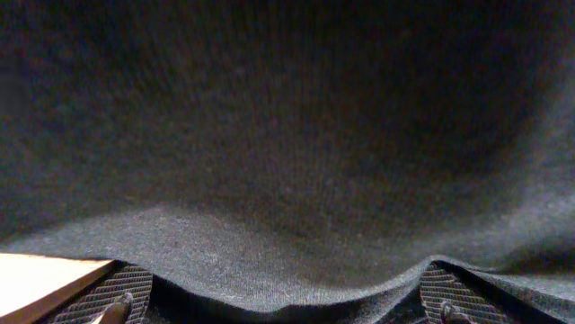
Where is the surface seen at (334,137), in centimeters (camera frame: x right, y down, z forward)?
(1.4, -0.8, 8.7)

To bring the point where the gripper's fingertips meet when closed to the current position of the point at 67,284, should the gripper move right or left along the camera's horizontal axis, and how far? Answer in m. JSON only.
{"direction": "left", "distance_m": 0.050}

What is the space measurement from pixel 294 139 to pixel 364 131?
0.021 metres

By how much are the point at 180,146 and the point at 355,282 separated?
0.074m

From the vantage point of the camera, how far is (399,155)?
8.9 centimetres

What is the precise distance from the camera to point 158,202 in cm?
9.8

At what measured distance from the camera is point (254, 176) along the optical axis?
0.093 meters

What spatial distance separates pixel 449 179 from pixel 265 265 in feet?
0.220

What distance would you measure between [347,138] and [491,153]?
0.045 metres

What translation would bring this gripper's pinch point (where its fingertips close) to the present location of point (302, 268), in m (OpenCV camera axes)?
(0.006, 0.003, 0.007)

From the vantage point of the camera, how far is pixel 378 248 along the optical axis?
0.334ft

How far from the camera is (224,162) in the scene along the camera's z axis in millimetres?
92

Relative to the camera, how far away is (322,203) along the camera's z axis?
0.097 m

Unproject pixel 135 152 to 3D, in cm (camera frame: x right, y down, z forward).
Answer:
(-4.8, -0.3, 9.2)

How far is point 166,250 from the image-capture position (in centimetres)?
9.6

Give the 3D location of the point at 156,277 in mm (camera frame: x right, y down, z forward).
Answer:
(-44, 38, 96)

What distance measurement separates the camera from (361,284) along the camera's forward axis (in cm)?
10.1

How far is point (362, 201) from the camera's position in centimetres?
9.6

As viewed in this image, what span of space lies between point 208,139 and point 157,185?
25 millimetres

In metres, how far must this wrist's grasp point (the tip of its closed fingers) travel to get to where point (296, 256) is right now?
0.008
